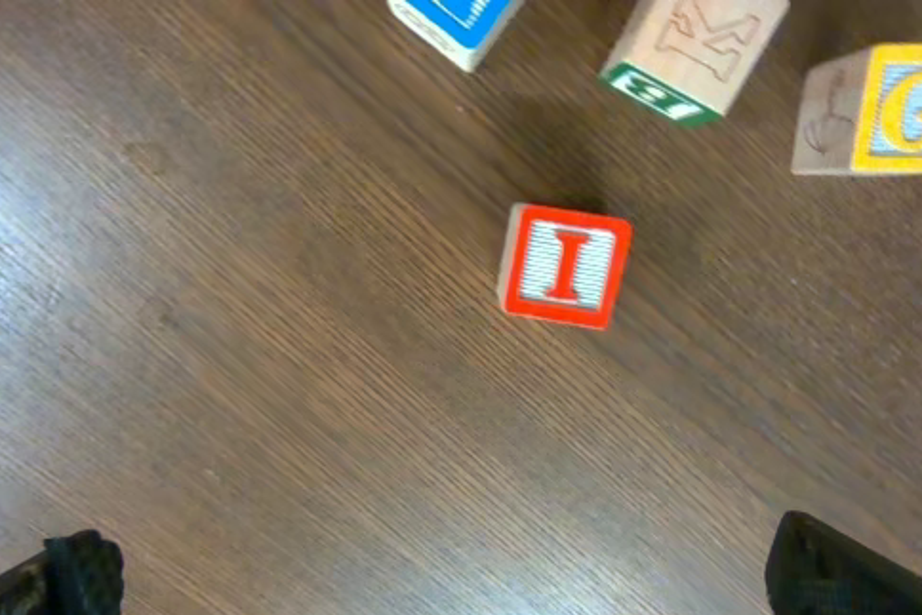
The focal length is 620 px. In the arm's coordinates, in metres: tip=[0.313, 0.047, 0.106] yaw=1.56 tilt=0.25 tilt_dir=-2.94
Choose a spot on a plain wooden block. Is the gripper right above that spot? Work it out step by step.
Plain wooden block: pixel (688, 48)
Where the gripper would land: (441, 372)
Error right in the image: about 0.061 m
Error up in the image: about 0.095 m
Image right, in the arm's axes = (cos(yaw), sin(yaw)) = (cos(1.56), sin(1.56)) = (0.011, 1.000)
Image up, in the arm's axes = (-sin(yaw), cos(yaw)) = (-1.000, 0.011)
Move = error right * image right + error up * image up = 0.061 * (0.011, 1.000) + 0.095 * (-1.000, 0.011) = (-0.094, 0.062) m
Target = tip + move = (0.313, 0.047) + (-0.094, 0.062) = (0.219, 0.109) m
Length of the move = sqrt((-0.094)^2 + 0.062^2) = 0.113 m
Lined up (within 0.02 m)? 0.113 >= 0.02, so no
